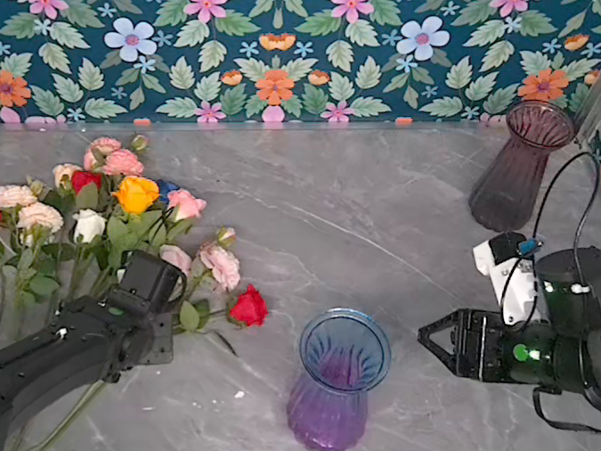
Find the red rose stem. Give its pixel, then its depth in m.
(248, 309), 0.945 m
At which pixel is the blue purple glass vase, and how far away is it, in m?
(346, 353), 0.770 m
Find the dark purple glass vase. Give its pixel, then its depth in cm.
(505, 197), 106.2 cm
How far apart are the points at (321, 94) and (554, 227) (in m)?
0.460
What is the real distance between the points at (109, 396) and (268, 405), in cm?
22.0
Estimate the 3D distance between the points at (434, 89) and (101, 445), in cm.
82.5
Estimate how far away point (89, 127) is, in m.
1.259
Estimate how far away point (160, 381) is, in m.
0.918
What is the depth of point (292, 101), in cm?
121.4
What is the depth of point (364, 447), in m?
0.858
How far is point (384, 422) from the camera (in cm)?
87.8
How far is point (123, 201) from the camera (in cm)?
102.5
